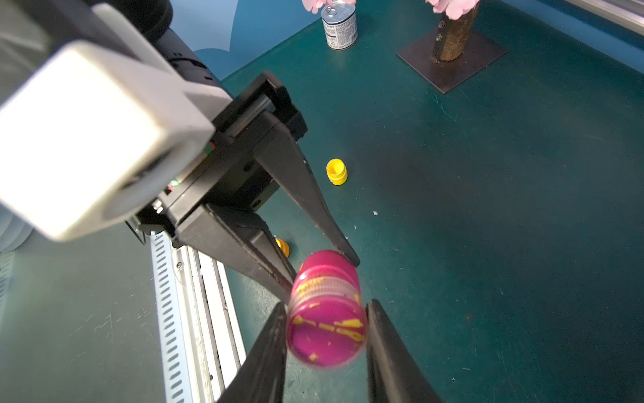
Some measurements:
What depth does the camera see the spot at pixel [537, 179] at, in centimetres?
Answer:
32.8 cm
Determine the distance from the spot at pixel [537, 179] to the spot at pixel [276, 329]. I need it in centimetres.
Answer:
41.7 cm
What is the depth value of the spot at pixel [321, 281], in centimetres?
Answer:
8.9 cm
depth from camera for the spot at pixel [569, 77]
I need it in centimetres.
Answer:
37.7 cm
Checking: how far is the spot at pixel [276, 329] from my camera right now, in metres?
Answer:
0.078 m
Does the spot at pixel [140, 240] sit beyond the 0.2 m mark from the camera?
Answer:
Yes
